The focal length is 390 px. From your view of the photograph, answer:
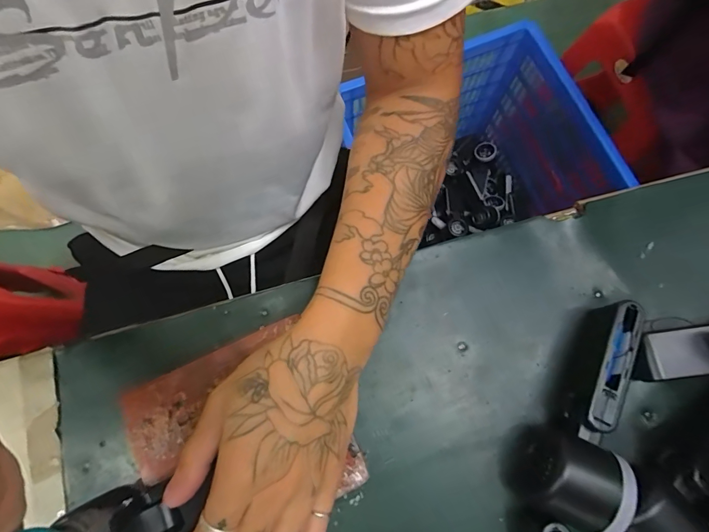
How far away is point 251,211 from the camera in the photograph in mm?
401

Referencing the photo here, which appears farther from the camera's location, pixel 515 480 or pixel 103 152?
pixel 515 480

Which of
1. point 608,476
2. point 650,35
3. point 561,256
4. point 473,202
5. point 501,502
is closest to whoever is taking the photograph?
point 608,476

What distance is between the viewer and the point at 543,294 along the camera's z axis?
36.6 cm

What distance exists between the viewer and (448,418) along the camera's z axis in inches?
12.74

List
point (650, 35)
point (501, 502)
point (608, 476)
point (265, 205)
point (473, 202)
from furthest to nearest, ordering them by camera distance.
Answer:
point (473, 202), point (650, 35), point (265, 205), point (501, 502), point (608, 476)

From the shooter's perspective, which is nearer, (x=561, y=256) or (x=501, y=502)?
(x=501, y=502)

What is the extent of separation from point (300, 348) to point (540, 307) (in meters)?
0.242

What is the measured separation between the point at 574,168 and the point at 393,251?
2.435ft

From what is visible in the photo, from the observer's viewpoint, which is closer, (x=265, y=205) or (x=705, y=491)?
(x=705, y=491)

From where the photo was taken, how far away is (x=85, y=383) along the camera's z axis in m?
0.333

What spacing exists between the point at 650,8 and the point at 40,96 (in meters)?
0.936

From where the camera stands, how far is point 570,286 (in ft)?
1.175

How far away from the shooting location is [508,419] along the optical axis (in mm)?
325

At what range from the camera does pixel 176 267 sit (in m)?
0.458

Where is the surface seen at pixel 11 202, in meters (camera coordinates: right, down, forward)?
(-1.016, -0.189, 1.144)

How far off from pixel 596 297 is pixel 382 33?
0.941 feet

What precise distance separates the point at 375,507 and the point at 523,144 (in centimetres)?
92.6

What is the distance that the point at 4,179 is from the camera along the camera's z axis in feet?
3.712

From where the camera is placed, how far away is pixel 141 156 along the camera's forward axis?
0.281 metres

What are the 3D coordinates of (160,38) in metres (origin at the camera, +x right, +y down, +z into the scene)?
(-0.103, -0.121, 0.205)

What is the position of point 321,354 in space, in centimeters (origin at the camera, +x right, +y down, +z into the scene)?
(-2.1, 5.6, 24.5)

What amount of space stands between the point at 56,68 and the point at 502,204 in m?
1.048
